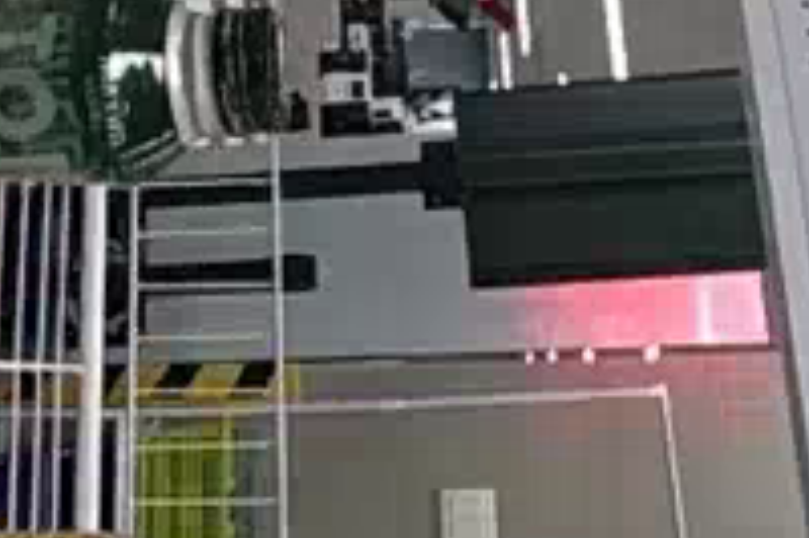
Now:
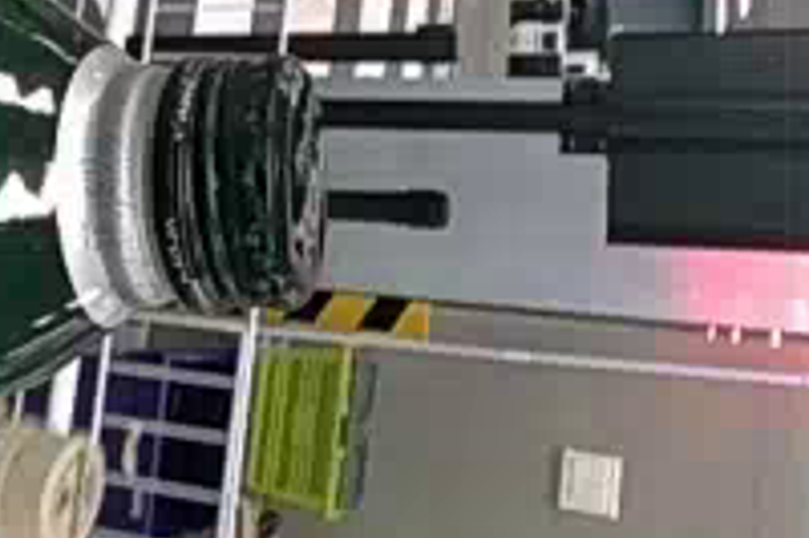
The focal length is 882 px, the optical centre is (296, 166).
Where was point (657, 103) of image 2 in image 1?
[504, 155]
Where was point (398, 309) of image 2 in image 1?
[265, 375]
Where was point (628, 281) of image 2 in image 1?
[494, 321]
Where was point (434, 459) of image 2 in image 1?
[322, 519]
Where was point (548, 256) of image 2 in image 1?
[407, 304]
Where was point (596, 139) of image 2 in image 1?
[456, 194]
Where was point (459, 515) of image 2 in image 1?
out of view
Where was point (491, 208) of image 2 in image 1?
[359, 266]
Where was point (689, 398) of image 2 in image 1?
[550, 421]
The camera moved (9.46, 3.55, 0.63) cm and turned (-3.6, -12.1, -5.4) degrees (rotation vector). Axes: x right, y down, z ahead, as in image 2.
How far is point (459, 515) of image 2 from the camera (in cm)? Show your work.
Same point in image 1: out of view, so can't triangulate
Depth ≈ 191.9 cm
